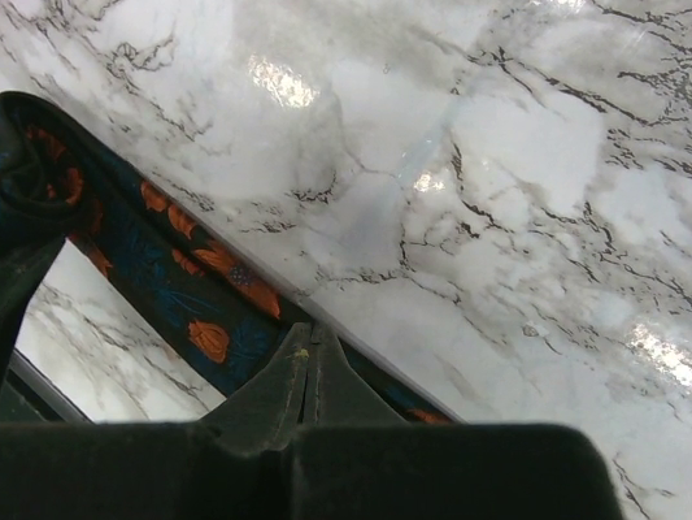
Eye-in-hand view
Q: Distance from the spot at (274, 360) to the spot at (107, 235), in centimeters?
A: approximately 13.4cm
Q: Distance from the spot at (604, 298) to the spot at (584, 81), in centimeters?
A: approximately 6.1cm
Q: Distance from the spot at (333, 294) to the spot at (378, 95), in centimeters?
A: approximately 7.2cm
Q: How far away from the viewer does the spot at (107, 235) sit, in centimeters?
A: approximately 21.1cm
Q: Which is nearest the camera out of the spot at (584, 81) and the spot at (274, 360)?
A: the spot at (274, 360)
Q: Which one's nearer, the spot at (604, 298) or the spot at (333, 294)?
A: the spot at (604, 298)
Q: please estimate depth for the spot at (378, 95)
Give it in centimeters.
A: approximately 15.6cm
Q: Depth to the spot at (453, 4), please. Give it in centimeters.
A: approximately 13.9cm
